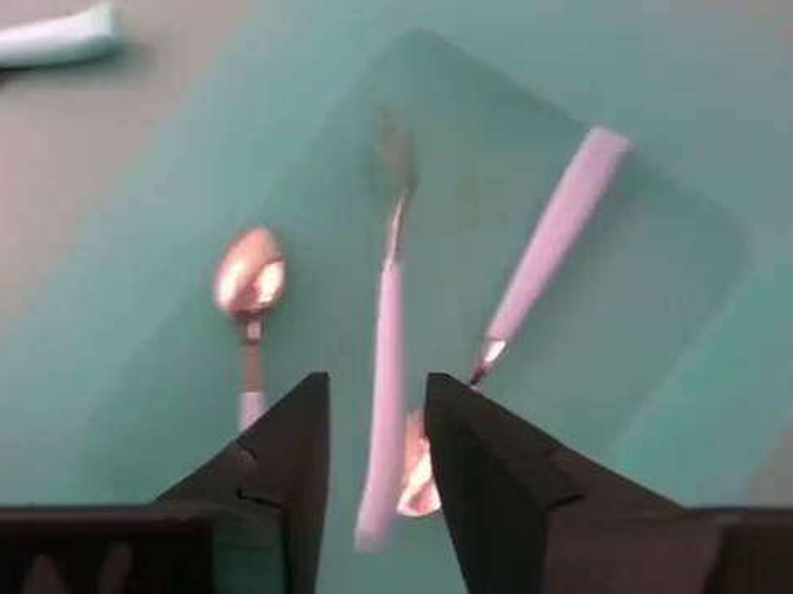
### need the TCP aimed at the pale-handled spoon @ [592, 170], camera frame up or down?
up

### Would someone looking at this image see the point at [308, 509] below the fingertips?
yes

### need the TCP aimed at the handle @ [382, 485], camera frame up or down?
down

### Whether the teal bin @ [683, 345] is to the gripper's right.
yes

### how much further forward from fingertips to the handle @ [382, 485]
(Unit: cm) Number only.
7.2

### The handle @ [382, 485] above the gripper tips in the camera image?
no

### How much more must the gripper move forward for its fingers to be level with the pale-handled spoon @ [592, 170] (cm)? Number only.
11.5

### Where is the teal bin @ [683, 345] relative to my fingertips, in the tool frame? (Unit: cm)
right by 11.9, down by 2.6 and forward by 8.2

